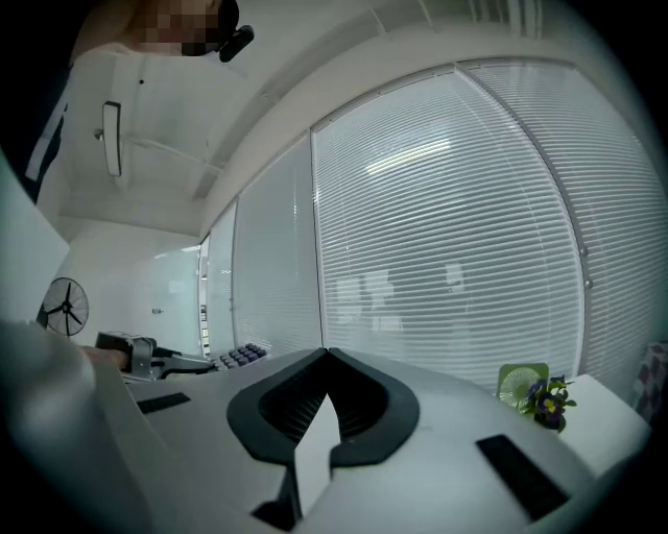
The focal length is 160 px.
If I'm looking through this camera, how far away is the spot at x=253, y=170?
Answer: 128.6 cm
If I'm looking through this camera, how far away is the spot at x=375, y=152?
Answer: 64.0 cm
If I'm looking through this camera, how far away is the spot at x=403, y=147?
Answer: 56.4 cm
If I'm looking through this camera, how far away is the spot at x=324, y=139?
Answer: 83.7 cm
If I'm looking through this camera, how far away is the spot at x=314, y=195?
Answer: 82.5 cm
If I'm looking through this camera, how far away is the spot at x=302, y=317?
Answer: 78.6 cm
